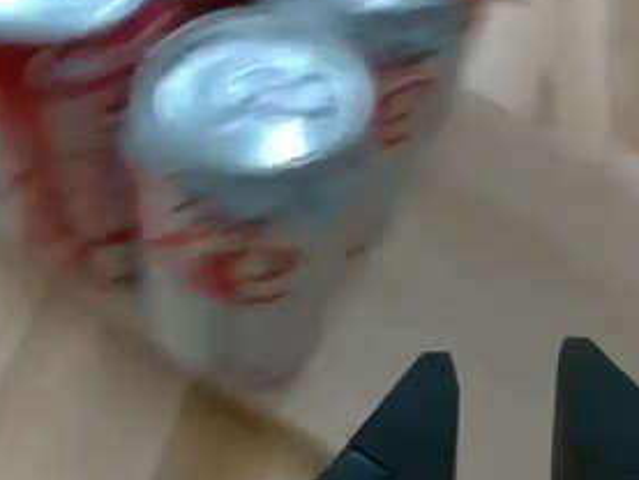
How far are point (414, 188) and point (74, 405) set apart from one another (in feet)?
0.569

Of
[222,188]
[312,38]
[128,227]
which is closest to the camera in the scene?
[222,188]

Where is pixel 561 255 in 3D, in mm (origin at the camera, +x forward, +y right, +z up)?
(335, 111, -7)

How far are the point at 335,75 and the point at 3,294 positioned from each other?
0.679ft

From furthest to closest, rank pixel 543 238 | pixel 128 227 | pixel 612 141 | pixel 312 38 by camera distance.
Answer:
1. pixel 612 141
2. pixel 543 238
3. pixel 128 227
4. pixel 312 38

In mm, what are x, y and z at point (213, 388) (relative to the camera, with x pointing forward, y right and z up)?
(324, -45, -64)

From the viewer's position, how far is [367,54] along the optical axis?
220 mm

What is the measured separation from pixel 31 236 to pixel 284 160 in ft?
0.431

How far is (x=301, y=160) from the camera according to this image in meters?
0.183

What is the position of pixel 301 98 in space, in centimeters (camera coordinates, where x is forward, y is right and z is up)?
(19.6, -0.4, 3.7)

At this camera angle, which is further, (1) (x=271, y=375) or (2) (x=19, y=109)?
(1) (x=271, y=375)

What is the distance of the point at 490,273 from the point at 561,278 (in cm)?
3.4

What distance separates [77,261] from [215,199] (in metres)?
0.110

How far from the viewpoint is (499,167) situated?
0.360 meters

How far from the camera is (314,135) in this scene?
0.189m

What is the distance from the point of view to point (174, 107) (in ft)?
0.612

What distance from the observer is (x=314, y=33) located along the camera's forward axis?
0.695 ft

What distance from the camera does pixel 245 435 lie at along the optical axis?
0.314m

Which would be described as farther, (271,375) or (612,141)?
(612,141)

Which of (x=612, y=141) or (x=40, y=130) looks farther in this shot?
(x=612, y=141)

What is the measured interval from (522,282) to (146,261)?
0.169 meters

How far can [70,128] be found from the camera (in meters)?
0.216

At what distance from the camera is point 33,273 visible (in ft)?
1.131
